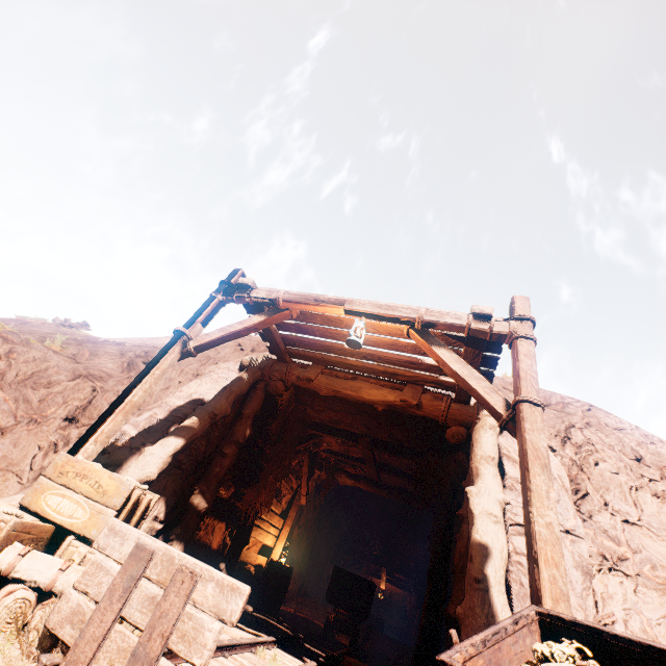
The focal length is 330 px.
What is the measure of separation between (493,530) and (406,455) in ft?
14.0

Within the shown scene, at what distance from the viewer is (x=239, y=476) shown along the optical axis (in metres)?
7.95

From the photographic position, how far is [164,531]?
570cm

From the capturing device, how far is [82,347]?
306 inches

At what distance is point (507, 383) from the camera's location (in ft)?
29.7

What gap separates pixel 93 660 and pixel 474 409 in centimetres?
559

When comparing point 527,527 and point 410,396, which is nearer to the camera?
point 527,527

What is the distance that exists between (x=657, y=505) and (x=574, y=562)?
220 cm

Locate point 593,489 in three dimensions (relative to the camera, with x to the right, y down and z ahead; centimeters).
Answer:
(395, 238, 505)

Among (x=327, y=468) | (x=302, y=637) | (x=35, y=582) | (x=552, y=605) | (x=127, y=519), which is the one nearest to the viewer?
(x=552, y=605)

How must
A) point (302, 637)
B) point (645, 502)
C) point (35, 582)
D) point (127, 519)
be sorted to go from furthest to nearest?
1. point (302, 637)
2. point (645, 502)
3. point (127, 519)
4. point (35, 582)

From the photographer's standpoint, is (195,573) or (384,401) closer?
(195,573)

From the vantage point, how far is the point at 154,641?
1847 millimetres

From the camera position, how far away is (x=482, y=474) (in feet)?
15.6

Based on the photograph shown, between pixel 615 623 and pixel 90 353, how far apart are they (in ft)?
31.7

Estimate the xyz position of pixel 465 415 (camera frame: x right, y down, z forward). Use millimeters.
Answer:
(2347, 1463, 5891)

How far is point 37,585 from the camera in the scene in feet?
9.14

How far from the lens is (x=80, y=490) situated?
367cm

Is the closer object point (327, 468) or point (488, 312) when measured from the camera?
point (488, 312)

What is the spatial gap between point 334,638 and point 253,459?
5.40 meters

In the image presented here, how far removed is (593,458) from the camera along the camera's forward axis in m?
5.71

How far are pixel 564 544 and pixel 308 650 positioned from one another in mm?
4796

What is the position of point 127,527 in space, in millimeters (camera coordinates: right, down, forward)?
(-1428, 1349, 2314)
